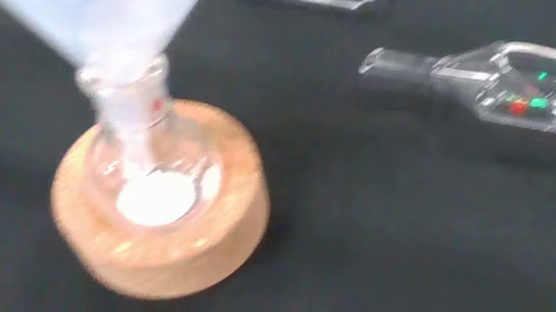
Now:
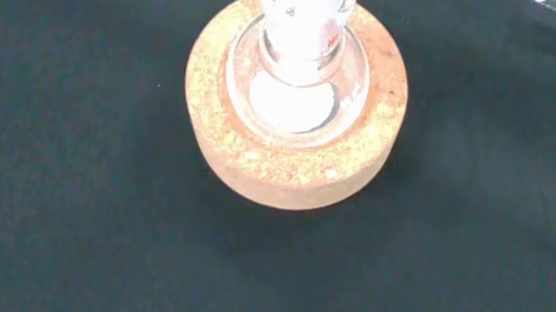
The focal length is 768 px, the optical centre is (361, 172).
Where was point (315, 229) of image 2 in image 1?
[208, 308]
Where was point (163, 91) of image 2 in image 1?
[45, 226]
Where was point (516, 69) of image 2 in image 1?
[365, 131]
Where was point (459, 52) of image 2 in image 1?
[311, 129]
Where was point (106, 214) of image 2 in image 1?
out of view
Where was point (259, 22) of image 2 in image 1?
[106, 129]
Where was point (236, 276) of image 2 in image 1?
out of view
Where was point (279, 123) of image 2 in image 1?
[144, 212]
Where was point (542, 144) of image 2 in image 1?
[403, 183]
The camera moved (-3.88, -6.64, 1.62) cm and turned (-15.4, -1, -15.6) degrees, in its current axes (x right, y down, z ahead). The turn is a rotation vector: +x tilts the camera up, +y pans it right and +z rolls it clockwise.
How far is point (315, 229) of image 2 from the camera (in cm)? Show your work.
Same point in image 1: (208, 308)
Lens distortion: small
With the camera's turn undone = (208, 308) rotated by (15.4, 1, 15.6) degrees = (220, 58)
Disparity in y = 58 - 229 = -171 px
Pixels from centre = 58 - 172 = -114 px
Depth = (focal length * move down - pixels from centre * move ahead) / disparity = (768 * (-6.64) - (-114) * 1.62) / (-171) = (-5099.52 - (-184.68)) / (-171) = -4914.84 / (-171) = 28.7 cm
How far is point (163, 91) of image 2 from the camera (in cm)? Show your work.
Same point in image 1: (45, 226)
Lens distortion: small
With the camera's turn undone = (45, 226) rotated by (15.4, 1, 15.6) degrees = (76, -68)
Disparity in y = -68 - 91 = -159 px
Pixels from centre = -68 - 172 = -240 px
Depth = (focal length * move down - pixels from centre * move ahead) / disparity = (768 * (-6.64) - (-240) * 1.62) / (-159) = (-5099.52 - (-388.8)) / (-159) = -4710.72 / (-159) = 29.6 cm
